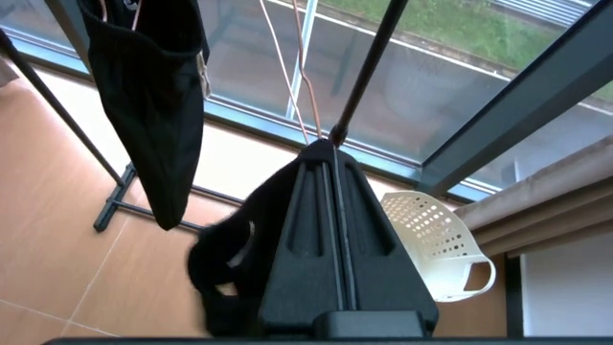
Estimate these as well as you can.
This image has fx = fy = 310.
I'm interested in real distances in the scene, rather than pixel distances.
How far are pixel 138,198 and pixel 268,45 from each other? 0.83 meters
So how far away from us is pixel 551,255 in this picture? 1.15 meters
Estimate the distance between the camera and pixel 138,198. 1.30 meters
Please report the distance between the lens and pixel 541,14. 0.81 meters
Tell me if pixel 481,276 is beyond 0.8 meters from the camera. yes
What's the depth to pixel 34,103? 1.43 meters
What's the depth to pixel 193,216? 1.31 meters
